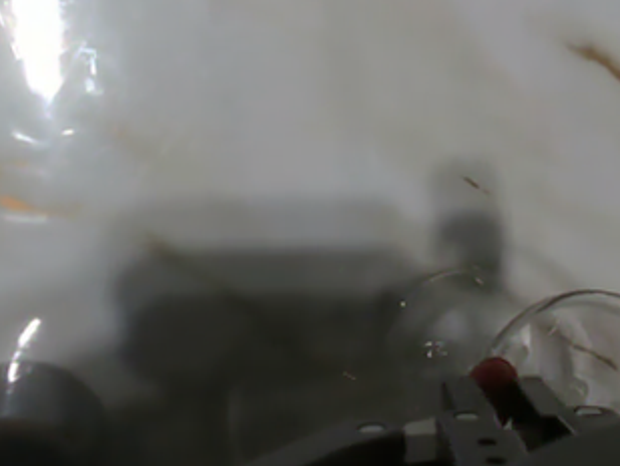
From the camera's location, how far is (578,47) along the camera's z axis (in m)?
0.337

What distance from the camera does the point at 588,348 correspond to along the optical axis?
0.349 meters

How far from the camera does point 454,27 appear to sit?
1.066 ft

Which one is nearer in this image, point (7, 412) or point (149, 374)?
point (7, 412)

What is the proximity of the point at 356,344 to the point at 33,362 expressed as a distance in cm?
11.0

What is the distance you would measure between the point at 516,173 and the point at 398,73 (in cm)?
5.9

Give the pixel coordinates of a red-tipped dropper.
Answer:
(494,376)

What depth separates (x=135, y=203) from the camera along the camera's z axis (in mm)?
305

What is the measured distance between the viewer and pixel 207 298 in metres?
0.313

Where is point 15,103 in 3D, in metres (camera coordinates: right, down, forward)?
(-0.094, -0.041, 0.293)

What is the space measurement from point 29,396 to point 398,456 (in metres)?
0.170

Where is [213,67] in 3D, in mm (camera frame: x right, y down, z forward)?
(-33, -56, 307)

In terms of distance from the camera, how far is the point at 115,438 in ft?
1.019

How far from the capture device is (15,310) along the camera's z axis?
0.982 feet

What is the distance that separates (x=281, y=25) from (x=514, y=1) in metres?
0.088

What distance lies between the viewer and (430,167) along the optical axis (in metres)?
0.328

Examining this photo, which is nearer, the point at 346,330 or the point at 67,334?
the point at 67,334

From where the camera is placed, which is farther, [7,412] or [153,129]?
[153,129]
